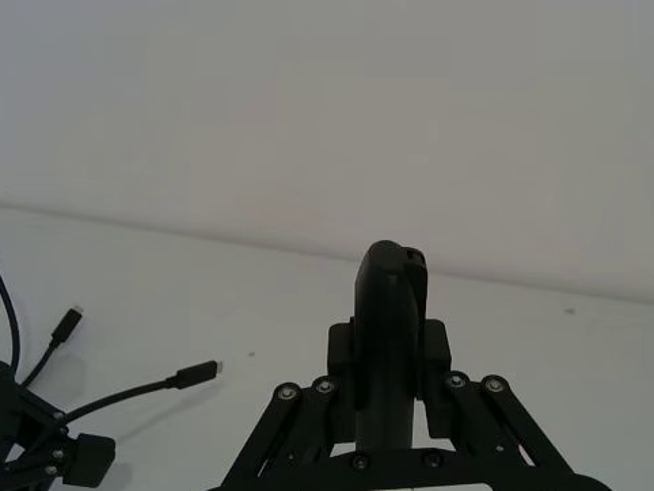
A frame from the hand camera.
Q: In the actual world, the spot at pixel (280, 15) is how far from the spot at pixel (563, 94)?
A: approx. 270 mm
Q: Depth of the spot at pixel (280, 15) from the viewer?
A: approx. 495 mm
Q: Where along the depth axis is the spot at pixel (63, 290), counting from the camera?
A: approx. 522 mm
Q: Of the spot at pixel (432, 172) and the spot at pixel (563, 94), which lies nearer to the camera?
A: the spot at pixel (563, 94)
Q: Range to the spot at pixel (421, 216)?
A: approx. 559 mm
